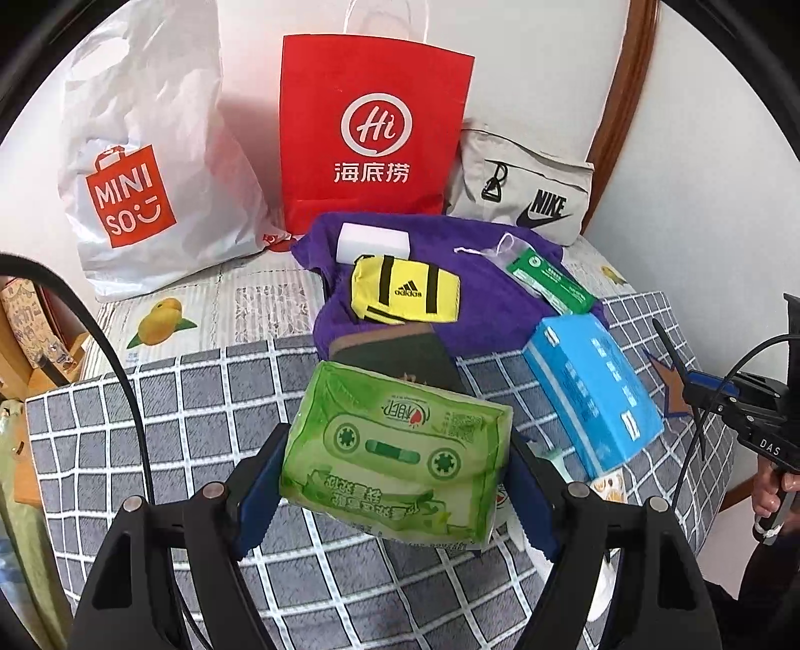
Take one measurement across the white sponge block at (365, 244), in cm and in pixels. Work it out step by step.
True size ≈ 8.1 cm
Endpoints: (337, 242), (409, 248)
Apparent size = sqrt((409 - 337)^2 + (248 - 242)^2) = 72 px
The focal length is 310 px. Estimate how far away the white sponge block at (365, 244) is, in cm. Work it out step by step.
Distance = focal length * true size / apparent size = 310 * 8.1 / 72 = 34.9 cm
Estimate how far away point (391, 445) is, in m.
0.093
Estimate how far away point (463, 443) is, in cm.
9.1
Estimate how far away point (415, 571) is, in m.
0.169
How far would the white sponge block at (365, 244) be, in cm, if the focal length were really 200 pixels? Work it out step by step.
Distance = focal length * true size / apparent size = 200 * 8.1 / 72 = 22.5 cm
